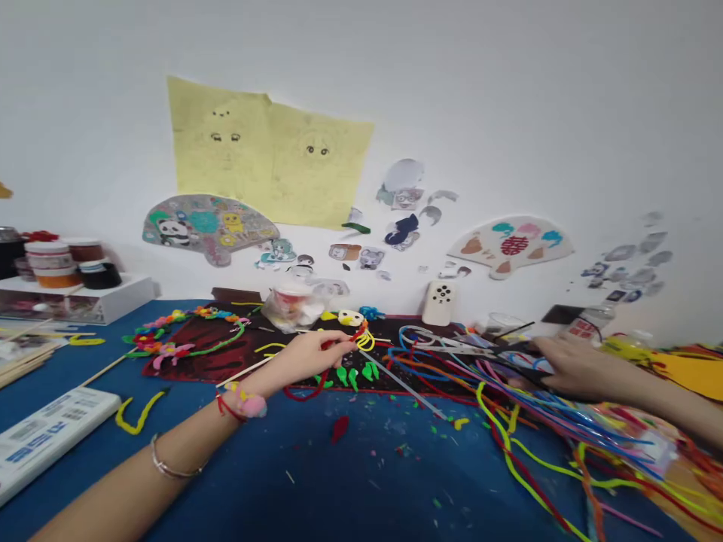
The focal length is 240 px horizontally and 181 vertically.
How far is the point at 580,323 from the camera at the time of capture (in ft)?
2.810

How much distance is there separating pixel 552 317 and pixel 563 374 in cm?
69.8

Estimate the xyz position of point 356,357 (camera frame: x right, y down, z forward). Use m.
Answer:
(-0.013, 0.239, 0.491)

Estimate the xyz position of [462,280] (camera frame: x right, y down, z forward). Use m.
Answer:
(0.279, 0.037, 0.742)

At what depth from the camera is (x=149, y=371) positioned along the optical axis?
1.071ft

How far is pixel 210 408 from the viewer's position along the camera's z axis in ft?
0.647

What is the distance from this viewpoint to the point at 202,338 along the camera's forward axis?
42.7cm

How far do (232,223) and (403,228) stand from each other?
0.427 m

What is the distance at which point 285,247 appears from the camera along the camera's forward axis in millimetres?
601

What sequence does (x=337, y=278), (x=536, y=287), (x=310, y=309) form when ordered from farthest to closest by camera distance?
(x=536, y=287), (x=337, y=278), (x=310, y=309)

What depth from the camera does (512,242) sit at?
713 mm

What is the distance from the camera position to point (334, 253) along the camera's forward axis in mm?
627

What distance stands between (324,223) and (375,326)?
384 mm

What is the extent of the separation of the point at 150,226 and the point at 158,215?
0.153 feet

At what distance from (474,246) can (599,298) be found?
51.6cm

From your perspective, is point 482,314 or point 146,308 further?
point 482,314

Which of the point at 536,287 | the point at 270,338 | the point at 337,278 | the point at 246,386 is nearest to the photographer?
the point at 246,386

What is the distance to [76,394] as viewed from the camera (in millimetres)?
250

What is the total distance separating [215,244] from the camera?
55.7 centimetres

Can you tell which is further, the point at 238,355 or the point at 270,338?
the point at 270,338

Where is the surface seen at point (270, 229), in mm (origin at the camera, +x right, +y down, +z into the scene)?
(-226, -135, 560)

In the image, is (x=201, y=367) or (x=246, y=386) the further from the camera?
(x=201, y=367)

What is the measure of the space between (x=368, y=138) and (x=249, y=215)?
13.45 inches
